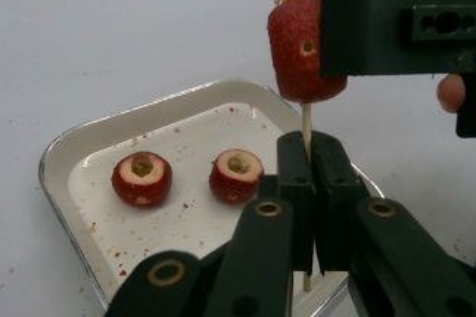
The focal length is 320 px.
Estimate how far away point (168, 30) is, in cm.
29.2
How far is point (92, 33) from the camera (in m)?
0.262
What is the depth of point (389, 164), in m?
0.242
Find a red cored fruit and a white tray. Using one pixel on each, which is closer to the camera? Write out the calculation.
Red cored fruit: at (143, 171), depth ≈ 16.5 cm
White tray: at (230, 114), depth ≈ 23.2 cm
Compare the depths: 16.5 < 23.2
Closer to the camera: red cored fruit
